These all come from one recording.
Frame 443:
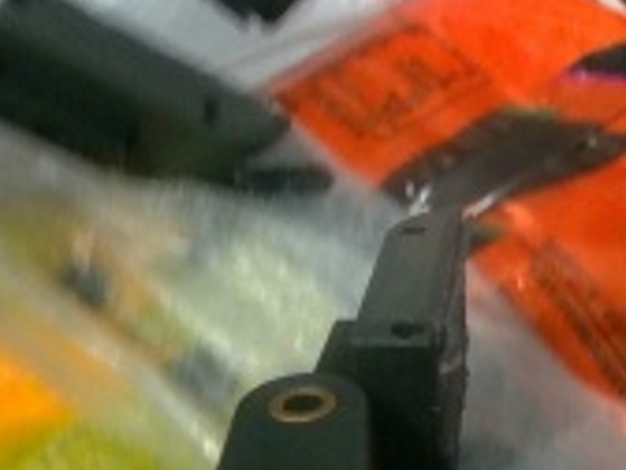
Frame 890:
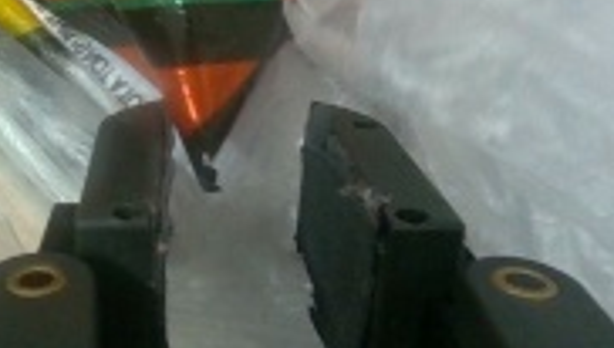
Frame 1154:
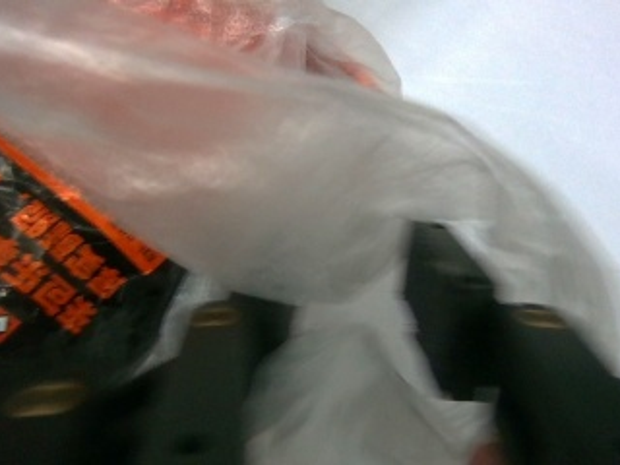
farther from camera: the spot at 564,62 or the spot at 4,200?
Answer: the spot at 564,62
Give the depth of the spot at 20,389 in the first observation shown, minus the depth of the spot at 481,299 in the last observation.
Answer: 6.0 centimeters
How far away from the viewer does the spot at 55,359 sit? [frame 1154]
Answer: 8.8 centimeters
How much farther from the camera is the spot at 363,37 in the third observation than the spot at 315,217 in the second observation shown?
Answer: 10.4 centimeters
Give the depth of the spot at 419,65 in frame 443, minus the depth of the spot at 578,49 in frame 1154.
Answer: -6.3 centimeters
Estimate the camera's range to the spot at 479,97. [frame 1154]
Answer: 20.0 centimeters
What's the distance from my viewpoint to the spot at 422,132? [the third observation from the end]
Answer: 14.6 centimeters
